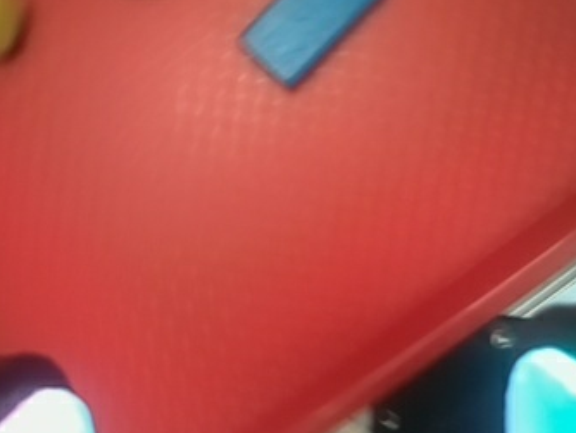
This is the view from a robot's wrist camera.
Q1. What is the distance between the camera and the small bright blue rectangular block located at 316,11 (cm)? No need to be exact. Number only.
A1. 23

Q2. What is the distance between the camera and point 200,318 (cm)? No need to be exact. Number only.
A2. 26

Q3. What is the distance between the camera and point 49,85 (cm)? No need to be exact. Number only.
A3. 25

